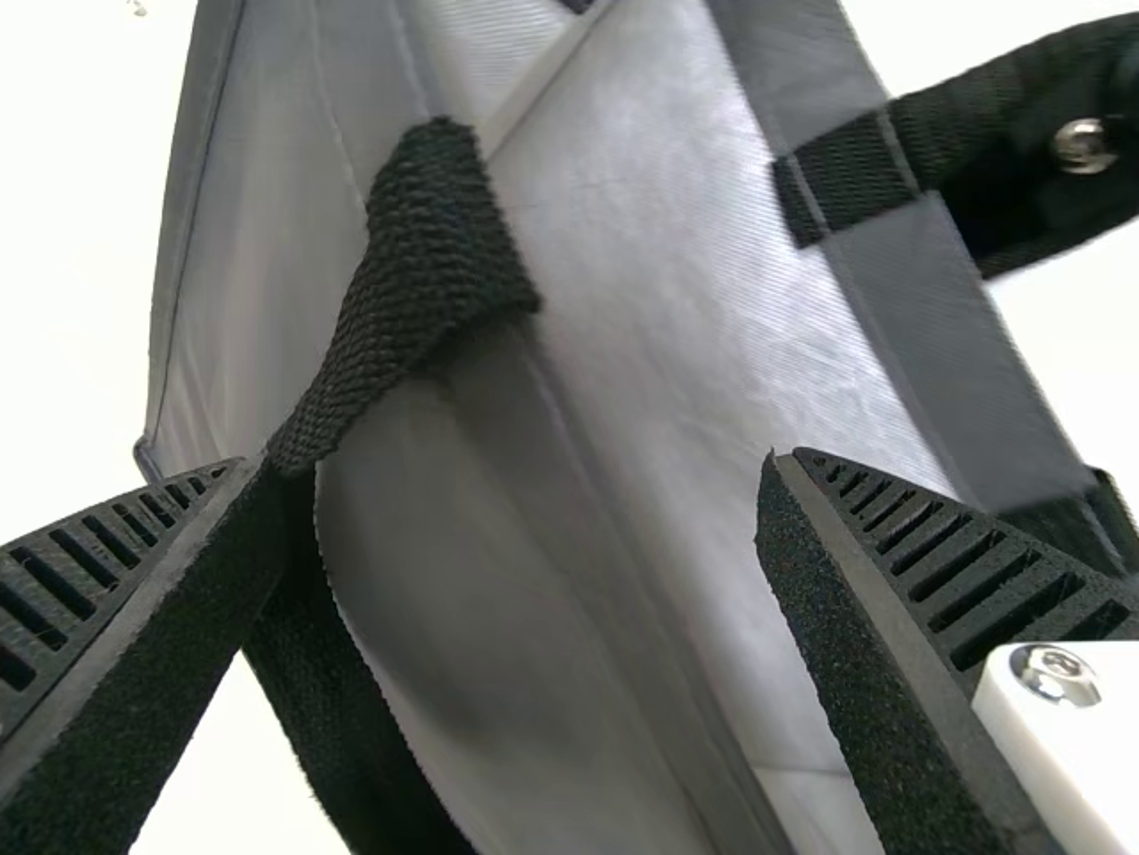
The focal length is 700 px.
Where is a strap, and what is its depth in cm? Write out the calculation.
Location: (974, 138)
Opposite edges: (946, 80), (1023, 265)
Span in pixels = sqrt((1023 - 946)**2 + (265 - 80)**2) = 200 px
Actual span ~ 5.2 cm
Distance from the camera = focal length * actual span / span in pixels = 700 * 5.2 / 200 = 18.2 cm
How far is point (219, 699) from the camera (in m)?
0.398
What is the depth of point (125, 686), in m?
0.071
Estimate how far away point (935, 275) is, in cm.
19.0
